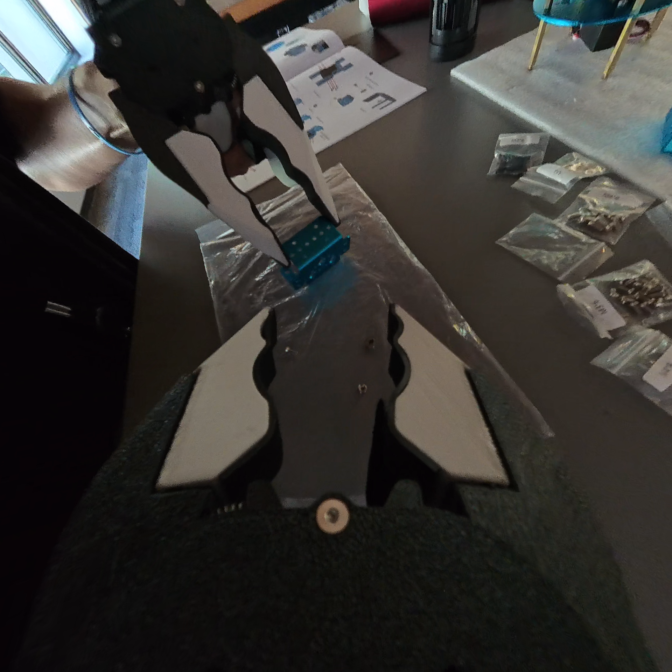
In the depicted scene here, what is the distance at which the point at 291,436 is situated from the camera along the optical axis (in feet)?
0.612

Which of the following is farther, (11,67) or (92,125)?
(11,67)

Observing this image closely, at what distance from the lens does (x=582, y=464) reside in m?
0.142

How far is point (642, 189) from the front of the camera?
204 millimetres

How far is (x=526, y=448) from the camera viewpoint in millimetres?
67

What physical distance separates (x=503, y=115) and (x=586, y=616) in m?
0.378

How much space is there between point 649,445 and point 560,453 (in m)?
0.039

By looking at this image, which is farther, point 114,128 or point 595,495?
point 114,128

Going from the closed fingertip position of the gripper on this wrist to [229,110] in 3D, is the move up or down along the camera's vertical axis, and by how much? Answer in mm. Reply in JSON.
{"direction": "up", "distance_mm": 140}

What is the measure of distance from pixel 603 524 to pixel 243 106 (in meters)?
0.300

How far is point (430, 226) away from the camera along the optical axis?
0.787 ft

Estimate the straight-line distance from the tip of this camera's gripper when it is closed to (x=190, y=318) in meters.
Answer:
0.172

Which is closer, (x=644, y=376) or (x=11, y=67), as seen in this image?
(x=644, y=376)

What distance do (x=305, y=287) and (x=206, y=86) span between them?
14.1 centimetres

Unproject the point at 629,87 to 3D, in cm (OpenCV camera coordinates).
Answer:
(26.0, -22.1, 25.0)

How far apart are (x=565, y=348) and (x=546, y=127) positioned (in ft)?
0.724

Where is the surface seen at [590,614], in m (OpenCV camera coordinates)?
(0.039, 0.043, 0.043)

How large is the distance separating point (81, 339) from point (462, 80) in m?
0.469

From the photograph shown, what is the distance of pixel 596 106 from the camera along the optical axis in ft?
0.816

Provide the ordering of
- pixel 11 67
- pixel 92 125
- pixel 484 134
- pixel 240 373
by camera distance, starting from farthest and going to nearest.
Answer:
1. pixel 11 67
2. pixel 484 134
3. pixel 92 125
4. pixel 240 373

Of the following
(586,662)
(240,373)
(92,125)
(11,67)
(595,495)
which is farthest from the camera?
(11,67)

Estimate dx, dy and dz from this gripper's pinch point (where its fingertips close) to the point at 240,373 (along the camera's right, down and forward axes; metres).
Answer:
(-0.030, 0.027, -0.062)

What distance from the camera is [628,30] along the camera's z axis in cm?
23.7

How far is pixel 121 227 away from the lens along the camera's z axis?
1.905 metres

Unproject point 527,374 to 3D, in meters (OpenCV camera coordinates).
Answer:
(0.114, 0.023, 0.168)

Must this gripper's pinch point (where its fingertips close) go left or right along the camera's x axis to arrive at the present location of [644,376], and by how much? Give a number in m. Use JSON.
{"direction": "right", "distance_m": 0.165}

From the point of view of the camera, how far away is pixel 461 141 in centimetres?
27.9
